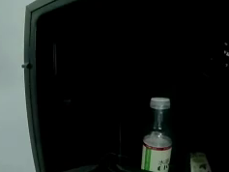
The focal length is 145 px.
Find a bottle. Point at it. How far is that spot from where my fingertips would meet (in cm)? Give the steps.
Where the fingertips would meet: pixel (100, 162), depth: about 10.7 cm
Bottle: pixel (157, 139), depth: about 28.1 cm
Forward = object depth - fingertip depth = 28.1 - 10.7 = 17.4 cm
Right of the fingertips: about 10.6 cm
Down from the fingertips: about 4.1 cm
Total distance = sqrt(forward^2 + right^2 + down^2) = sqrt(17.4^2 + 10.6^2 + 4.1^2) = 20.8 cm
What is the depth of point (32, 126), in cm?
23.8
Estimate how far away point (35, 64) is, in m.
0.218
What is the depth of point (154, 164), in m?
0.276
